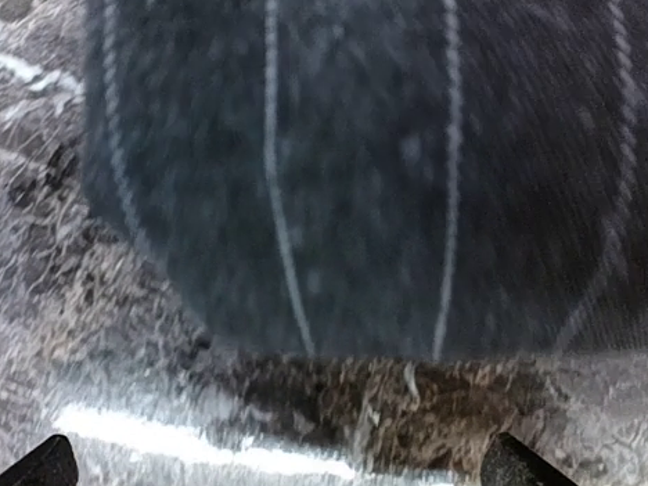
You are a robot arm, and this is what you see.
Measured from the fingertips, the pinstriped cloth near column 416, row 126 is 8 centimetres away.
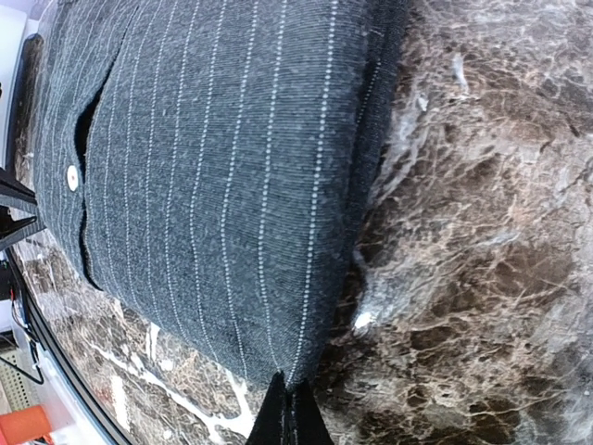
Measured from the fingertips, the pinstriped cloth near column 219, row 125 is 8 centimetres away.
